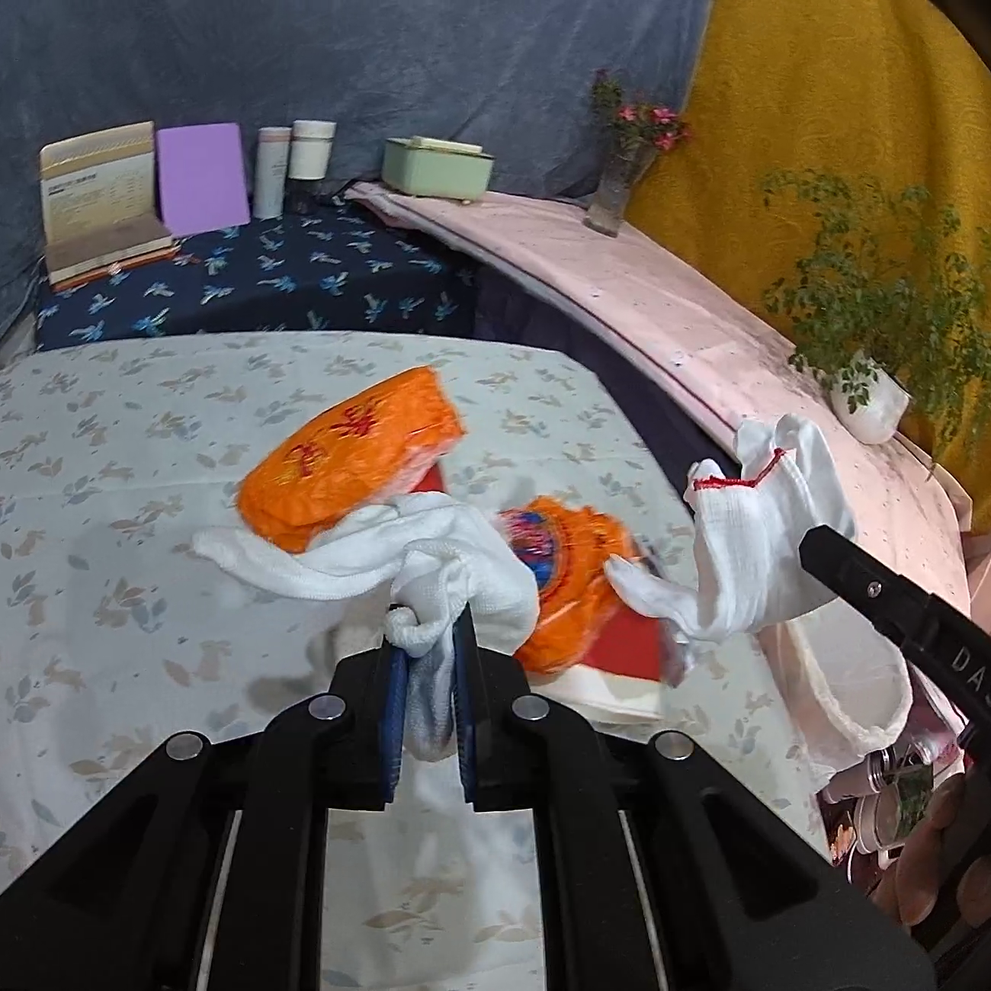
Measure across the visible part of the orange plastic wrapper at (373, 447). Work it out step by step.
Physical span ≈ 14.1 cm
Edge pixels: (245, 520), (450, 404)
Apparent span = sqrt((450 - 245)^2 + (520 - 404)^2) = 236 px
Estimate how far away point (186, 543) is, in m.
0.258
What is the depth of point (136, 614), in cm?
21.9
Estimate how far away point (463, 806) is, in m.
0.192
